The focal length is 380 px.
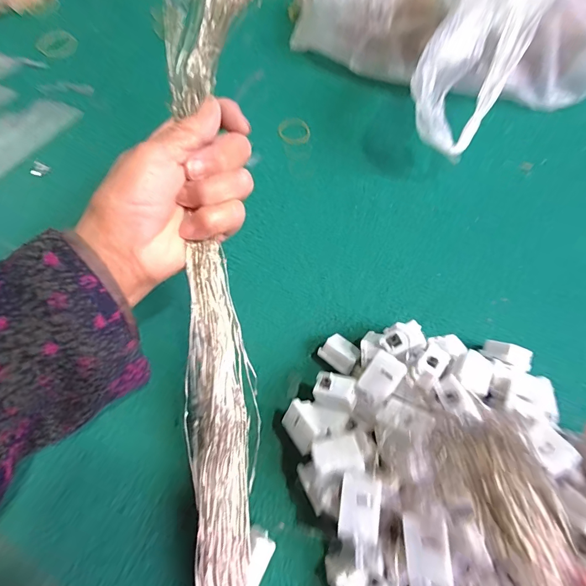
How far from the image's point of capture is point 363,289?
0.309 meters

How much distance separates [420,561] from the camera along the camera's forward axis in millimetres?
174

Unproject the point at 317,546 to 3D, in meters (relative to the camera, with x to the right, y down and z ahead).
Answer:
(0.014, 0.153, 0.232)

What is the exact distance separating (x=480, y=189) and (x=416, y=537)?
0.291 meters

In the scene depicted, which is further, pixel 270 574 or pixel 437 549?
pixel 270 574

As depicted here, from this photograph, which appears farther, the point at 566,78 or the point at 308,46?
the point at 308,46

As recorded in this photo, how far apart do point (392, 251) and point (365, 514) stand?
20.4 cm

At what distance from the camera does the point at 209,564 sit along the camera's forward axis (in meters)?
0.205

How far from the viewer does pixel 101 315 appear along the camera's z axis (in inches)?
8.31

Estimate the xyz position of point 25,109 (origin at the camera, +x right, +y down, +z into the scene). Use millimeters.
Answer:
(-279, -192, 401)

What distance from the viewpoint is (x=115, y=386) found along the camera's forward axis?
0.233 metres

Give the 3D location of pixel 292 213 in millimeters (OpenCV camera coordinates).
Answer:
(0, -70, 339)

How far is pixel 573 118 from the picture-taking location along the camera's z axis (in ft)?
1.282

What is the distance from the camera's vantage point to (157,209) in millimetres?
216

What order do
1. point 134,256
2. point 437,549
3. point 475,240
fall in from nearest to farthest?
1. point 437,549
2. point 134,256
3. point 475,240

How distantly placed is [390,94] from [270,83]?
12.9 centimetres

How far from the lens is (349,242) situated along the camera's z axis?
32.9cm

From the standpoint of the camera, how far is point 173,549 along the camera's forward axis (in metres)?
0.235

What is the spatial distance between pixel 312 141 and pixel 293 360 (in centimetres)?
22.1

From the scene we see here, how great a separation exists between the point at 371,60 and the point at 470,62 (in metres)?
0.122

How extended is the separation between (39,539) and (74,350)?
132 mm

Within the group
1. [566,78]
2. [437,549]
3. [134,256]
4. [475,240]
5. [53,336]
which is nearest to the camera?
[437,549]

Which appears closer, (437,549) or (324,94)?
(437,549)
